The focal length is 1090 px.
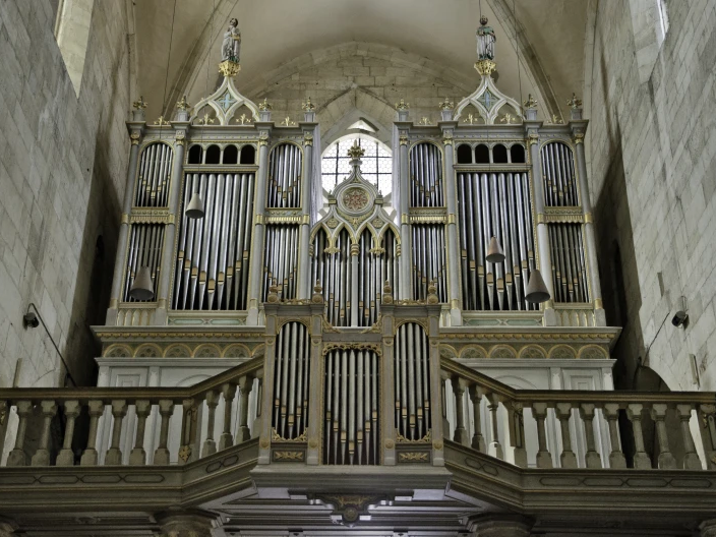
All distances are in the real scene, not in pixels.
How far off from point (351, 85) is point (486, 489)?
12.8 meters

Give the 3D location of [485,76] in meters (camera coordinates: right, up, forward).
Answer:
(2.13, 3.19, 18.08)

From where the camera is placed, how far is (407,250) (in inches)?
641

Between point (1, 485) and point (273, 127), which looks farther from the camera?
point (273, 127)

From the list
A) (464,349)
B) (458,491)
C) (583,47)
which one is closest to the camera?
(458,491)

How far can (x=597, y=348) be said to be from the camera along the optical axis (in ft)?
50.0

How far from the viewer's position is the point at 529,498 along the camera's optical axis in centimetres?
1140

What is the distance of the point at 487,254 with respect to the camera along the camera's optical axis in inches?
603

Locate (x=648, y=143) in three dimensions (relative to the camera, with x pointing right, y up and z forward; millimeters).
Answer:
(3893, 1670, 14554)

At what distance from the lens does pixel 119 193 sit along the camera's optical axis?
59.6ft

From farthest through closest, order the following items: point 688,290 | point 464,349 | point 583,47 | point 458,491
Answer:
point 583,47 → point 464,349 → point 688,290 → point 458,491

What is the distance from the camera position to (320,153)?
2051 centimetres

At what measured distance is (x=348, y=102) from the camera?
2225 cm

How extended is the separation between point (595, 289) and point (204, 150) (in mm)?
6554

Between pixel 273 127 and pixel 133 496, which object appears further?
pixel 273 127

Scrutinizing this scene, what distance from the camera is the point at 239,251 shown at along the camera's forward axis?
16.5 m

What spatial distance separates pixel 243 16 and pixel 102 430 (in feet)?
31.1

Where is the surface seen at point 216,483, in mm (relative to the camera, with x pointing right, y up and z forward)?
(-1454, -2204, 11114)

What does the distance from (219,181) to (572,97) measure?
6600mm

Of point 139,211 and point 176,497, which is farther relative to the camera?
point 139,211

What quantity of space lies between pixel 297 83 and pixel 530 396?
12.0 meters

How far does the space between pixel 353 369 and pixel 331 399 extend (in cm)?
40

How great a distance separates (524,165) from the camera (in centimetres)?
1713
